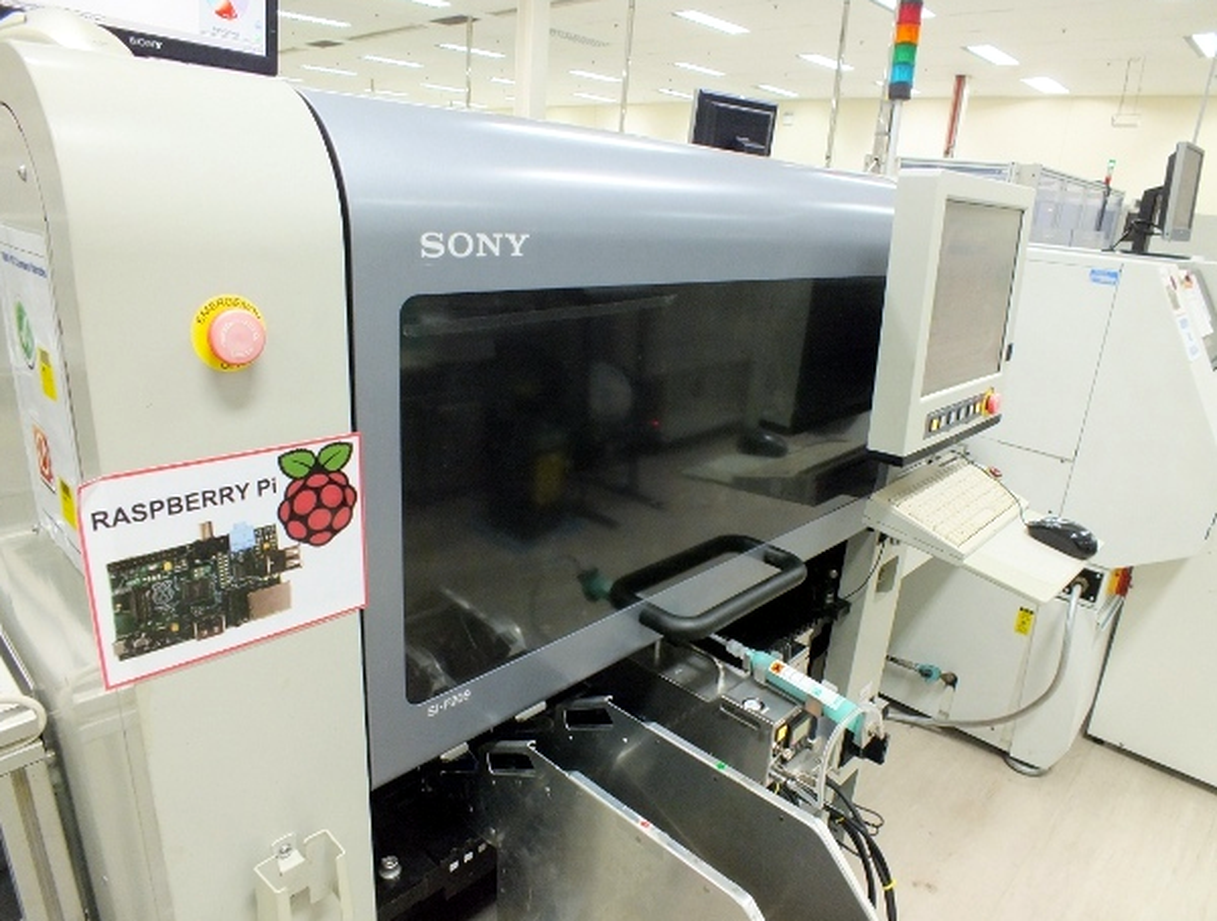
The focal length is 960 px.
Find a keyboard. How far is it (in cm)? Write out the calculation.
Location: (944, 508)
Edge pixels: (863, 514), (1019, 506)
Span in the image = √((1019 - 863)² + (514 - 506)²) = 156 px
Real span ≈ 25.5 cm
Distance = focal length · real span / span in the image = 960 · 25.5 / 156 = 156.9 cm
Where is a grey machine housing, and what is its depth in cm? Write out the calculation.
Location: (552, 244)
Edge pixels: (376, 780), (625, 140)
Span in the image = √((625 - 376)² + (780 - 140)²) = 687 px
Real span ≈ 64.7 cm
Distance = focal length · real span / span in the image = 960 · 64.7 / 687 = 90.4 cm
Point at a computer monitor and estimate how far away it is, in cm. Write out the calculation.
Location: (946, 311)
Edge pixels: (917, 459), (974, 177)
Span in the image = √((974 - 917)² + (459 - 177)²) = 288 px
Real span ≈ 41.0 cm
Distance = focal length · real span / span in the image = 960 · 41.0 / 288 = 136.7 cm
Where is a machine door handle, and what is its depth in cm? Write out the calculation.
Location: (723, 607)
Edge pixels: (613, 603), (806, 567)
Span in the image = √((806 - 613)² + (603 - 567)²) = 196 px
Real span ≈ 23.9 cm
Distance = focal length · real span / span in the image = 960 · 23.9 / 196 = 117.1 cm
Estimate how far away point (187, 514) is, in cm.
71.4
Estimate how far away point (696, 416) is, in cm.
114.4
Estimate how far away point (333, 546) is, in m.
0.794
